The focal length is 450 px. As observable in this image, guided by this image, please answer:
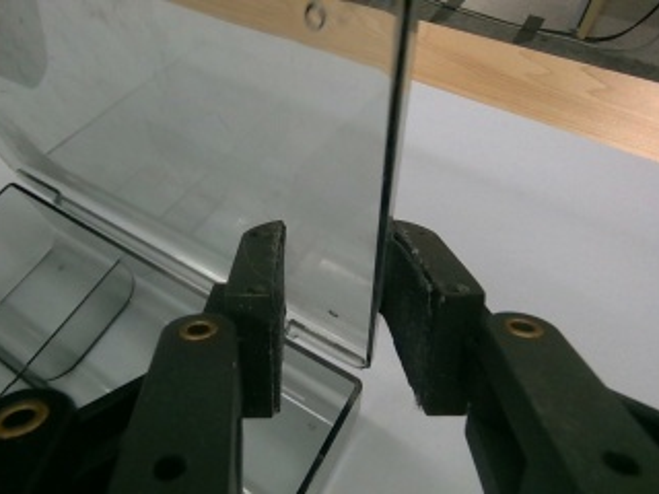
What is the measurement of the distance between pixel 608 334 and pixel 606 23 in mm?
1488

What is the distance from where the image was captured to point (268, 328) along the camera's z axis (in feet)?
0.242

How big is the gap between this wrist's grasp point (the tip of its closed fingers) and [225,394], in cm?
6.0

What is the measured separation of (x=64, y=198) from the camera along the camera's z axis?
0.632 ft

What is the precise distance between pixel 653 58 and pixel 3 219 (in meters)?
1.524

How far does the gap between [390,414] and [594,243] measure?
0.409 ft

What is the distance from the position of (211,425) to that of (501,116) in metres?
0.254

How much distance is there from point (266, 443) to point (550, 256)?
151 mm

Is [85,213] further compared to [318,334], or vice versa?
[85,213]

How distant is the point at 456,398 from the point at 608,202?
188 millimetres

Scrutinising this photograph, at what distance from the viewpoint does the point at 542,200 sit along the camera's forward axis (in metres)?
0.227

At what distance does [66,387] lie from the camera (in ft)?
0.620

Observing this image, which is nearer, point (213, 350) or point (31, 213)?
point (213, 350)

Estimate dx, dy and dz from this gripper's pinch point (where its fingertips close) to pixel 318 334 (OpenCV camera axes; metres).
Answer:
(-0.008, 0.023, 0.038)

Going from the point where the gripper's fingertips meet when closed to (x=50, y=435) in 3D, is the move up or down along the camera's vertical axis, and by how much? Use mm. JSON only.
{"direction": "down", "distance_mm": 16}

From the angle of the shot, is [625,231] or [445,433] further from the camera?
[625,231]

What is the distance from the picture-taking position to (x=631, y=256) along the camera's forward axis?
0.208m

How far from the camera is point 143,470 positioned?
0.155ft

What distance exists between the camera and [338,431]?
135mm

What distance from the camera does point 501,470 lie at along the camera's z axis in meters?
0.067

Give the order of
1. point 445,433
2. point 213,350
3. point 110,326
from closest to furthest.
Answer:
1. point 213,350
2. point 445,433
3. point 110,326

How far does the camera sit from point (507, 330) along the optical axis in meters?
0.072

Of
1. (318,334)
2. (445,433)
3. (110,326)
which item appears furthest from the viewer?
(110,326)

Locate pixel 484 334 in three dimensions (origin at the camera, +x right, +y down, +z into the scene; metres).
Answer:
(0.025, 0.014, 0.073)

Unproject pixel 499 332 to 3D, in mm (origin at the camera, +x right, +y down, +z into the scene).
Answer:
(27, 13, 71)

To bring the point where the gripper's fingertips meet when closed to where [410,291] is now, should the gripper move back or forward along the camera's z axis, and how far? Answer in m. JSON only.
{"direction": "back", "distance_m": 0.028}

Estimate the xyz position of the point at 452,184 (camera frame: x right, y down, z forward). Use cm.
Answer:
(6.4, -3.3, 23.7)
